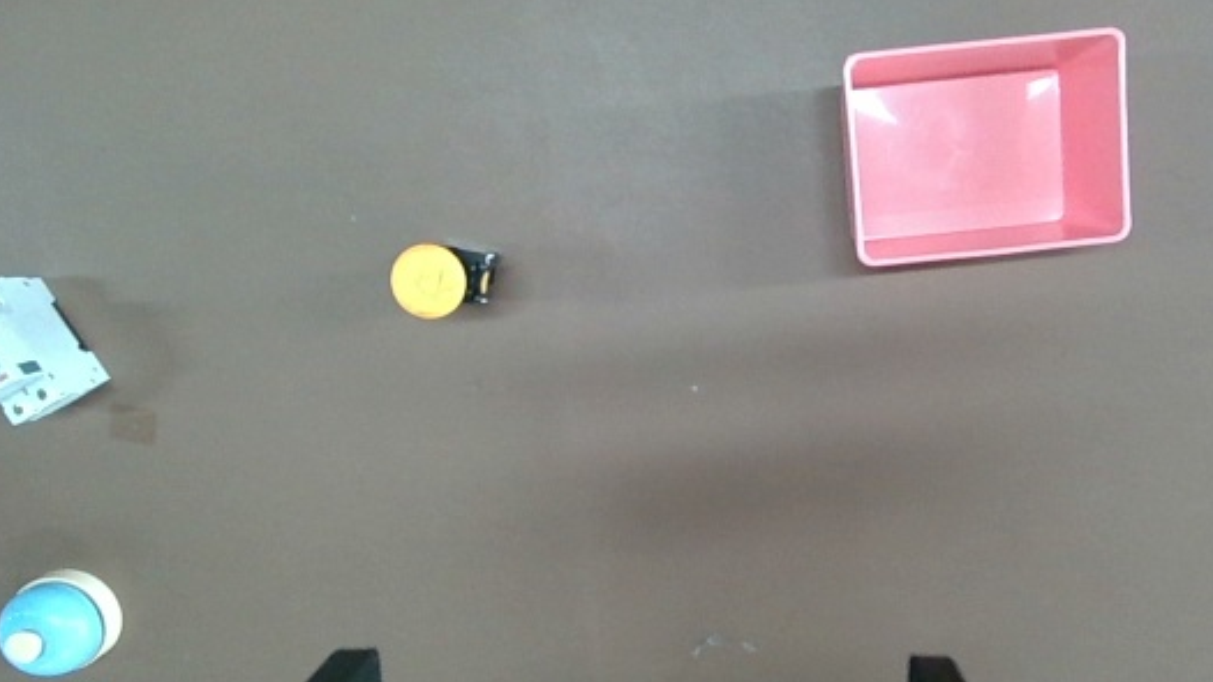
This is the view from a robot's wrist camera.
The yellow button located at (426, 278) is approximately 3.9 cm in width.
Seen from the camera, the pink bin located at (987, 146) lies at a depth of 52.9 cm.
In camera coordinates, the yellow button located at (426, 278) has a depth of 46.7 cm.
